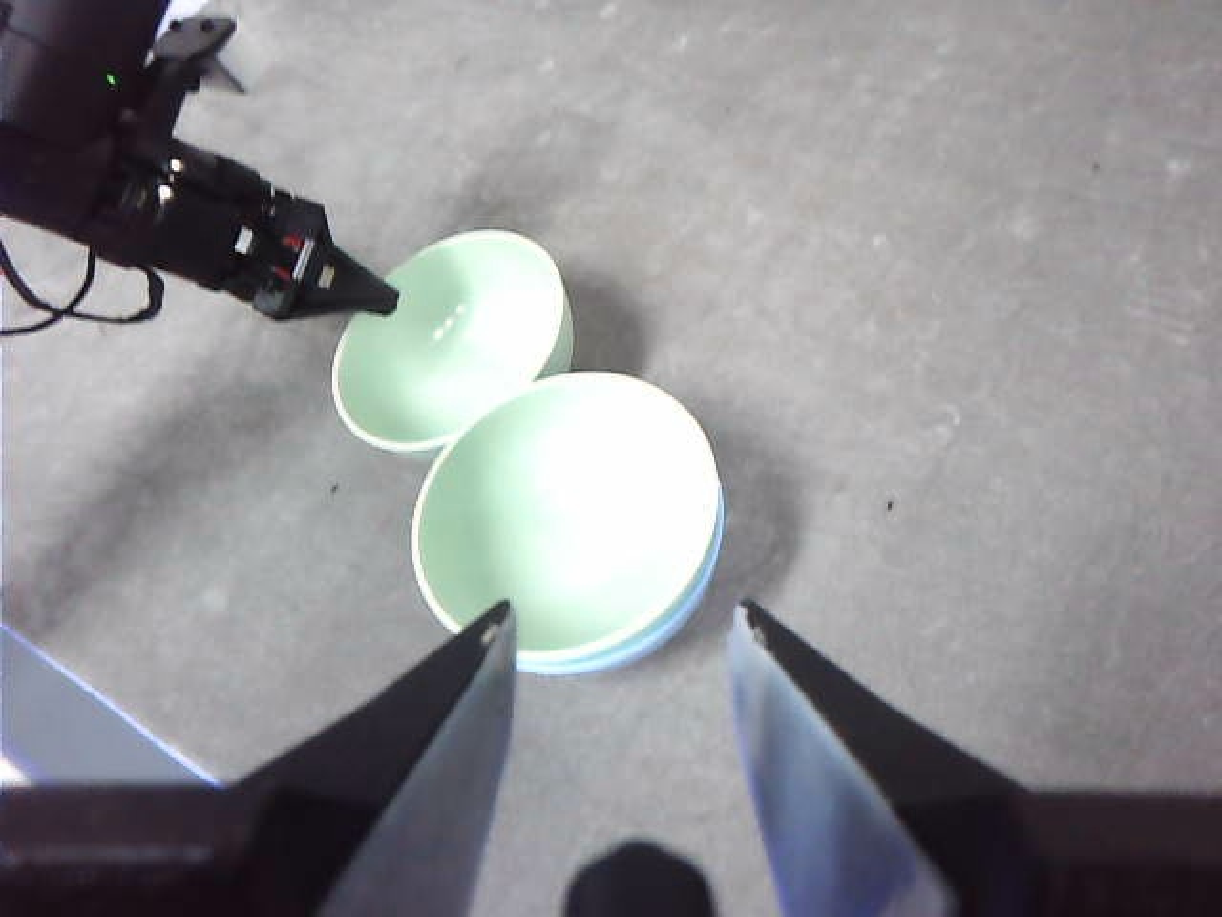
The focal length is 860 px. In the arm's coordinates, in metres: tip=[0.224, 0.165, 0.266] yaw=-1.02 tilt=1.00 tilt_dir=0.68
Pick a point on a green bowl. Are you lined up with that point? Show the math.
Green bowl: at (482, 323)
Spot straight below the gripper: (747, 892)
Gap right in the image ~ -0.129 m
Gap up in the image ~ 0.294 m
Image right, in the arm's axes = (cos(yaw), sin(yaw)) = (cos(-1.02), sin(-1.02)) = (0.523, -0.852)
Image up, in the arm's axes = (-sin(yaw), cos(yaw)) = (0.852, 0.523)
Move = gap right * image right + gap up * image up = -0.129 * (0.523, -0.852) + 0.294 * (0.852, 0.523) = (0.183, 0.264) m
Goal = tip + move = (0.224, 0.165) + (0.183, 0.264) = (0.407, 0.429) m
Length of the move = sqrt(0.183**2 + 0.264**2) = 0.321 m
Lined up (within 0.02 m)? 0.321 >= 0.02, so no
